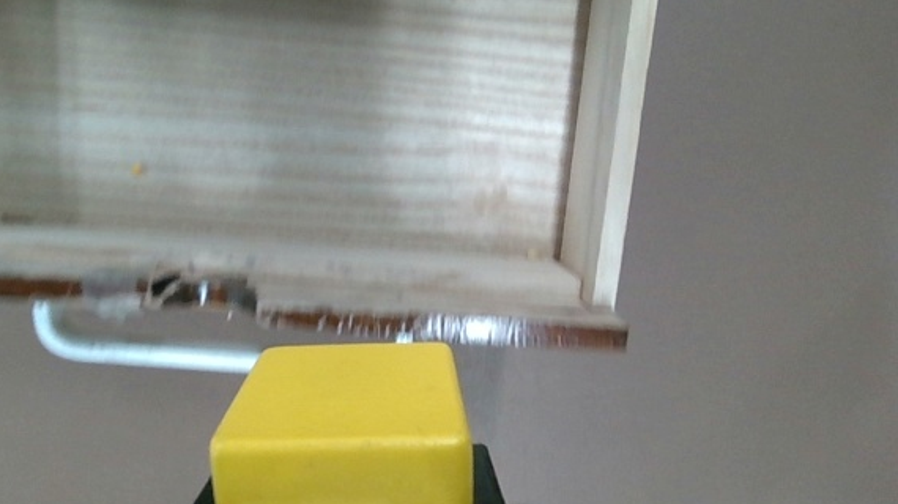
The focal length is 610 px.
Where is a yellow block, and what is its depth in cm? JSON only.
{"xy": [342, 478], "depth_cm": 11.7}
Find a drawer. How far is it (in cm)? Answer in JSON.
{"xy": [342, 98], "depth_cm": 27.6}
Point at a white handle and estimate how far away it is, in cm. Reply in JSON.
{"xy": [233, 359], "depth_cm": 27.3}
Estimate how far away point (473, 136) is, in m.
0.28
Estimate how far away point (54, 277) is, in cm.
22.4
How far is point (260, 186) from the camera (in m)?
0.28
